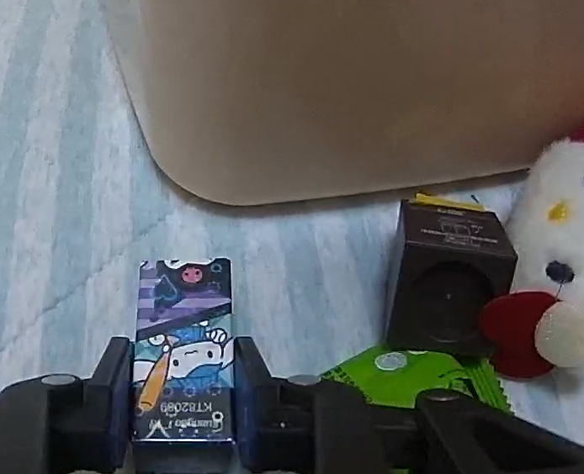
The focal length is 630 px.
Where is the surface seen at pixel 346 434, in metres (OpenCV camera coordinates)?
(0.008, 0.028, 0.088)

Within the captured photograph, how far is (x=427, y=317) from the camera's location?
0.17 metres

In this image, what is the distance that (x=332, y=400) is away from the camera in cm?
10.0

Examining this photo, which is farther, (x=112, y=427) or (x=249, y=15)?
(x=249, y=15)

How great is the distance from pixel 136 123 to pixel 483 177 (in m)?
0.14

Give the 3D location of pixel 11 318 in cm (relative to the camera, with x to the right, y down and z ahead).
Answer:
(-7.9, 2.4, 16.6)

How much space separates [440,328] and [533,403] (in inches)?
1.92

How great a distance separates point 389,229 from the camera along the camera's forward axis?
8.50 inches

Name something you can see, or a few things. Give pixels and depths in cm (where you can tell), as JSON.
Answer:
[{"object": "beige plastic basket", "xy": [393, 8], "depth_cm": 14.2}, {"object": "green packet", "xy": [418, 376]}, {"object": "dark brown box", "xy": [443, 276], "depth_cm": 16.7}, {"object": "small cartoon-printed box", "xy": [186, 327], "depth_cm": 14.2}]

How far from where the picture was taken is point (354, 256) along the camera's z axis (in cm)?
20.6

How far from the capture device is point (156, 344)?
0.14 meters

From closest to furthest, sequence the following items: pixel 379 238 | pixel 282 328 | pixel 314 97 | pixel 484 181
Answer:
pixel 314 97 → pixel 282 328 → pixel 379 238 → pixel 484 181

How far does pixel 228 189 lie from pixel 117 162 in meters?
0.04

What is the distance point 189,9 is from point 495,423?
0.11 m

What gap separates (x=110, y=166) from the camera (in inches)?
8.10

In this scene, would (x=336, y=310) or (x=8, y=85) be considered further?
(x=8, y=85)

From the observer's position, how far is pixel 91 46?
0.780 feet

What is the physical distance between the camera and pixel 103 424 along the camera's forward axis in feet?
0.32
